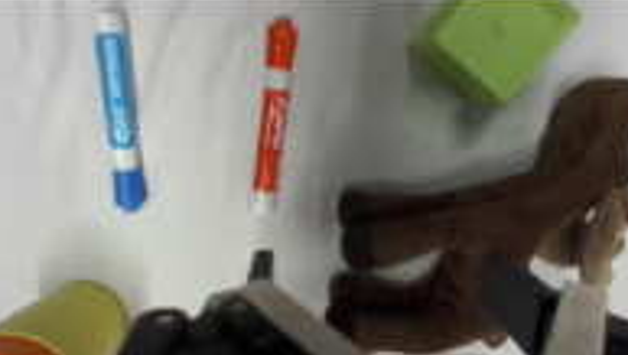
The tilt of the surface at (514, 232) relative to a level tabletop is 2°.
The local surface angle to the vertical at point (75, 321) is 6°.
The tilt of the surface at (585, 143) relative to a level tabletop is 38°.
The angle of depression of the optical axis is 79°.
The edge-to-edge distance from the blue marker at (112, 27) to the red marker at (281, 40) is 7.3cm.
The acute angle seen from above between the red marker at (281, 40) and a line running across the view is 83°.
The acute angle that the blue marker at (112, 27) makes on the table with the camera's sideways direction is 90°.
